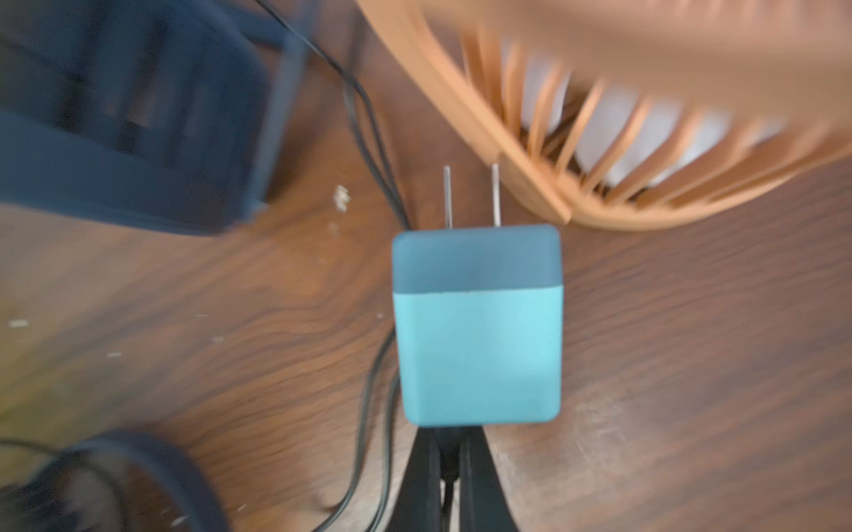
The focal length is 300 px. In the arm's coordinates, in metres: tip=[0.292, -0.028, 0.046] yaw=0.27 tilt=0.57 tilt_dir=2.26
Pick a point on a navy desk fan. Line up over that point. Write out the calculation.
Navy desk fan: at (146, 113)
Going straight down, the gripper lands at: (462, 397)
Gap right in the image ≈ -0.083 m
Gap up in the image ≈ 0.091 m
Image right, in the arm's axes = (cos(yaw), sin(yaw)) = (cos(0.27), sin(0.27)) = (0.964, 0.267)
Image up, in the arm's axes = (-sin(yaw), cos(yaw)) = (-0.267, 0.964)
Move = gap right × image right + gap up × image up = -0.083 × (0.964, 0.267) + 0.091 × (-0.267, 0.964) = (-0.104, 0.066) m
New position = tip + move = (0.292, -0.028) + (-0.104, 0.066) = (0.188, 0.038) m
Length of the move = √((-0.104)² + 0.066²) = 0.123 m
Lined up to begin with (within 0.02 m)? 0.123 ≥ 0.02, so no
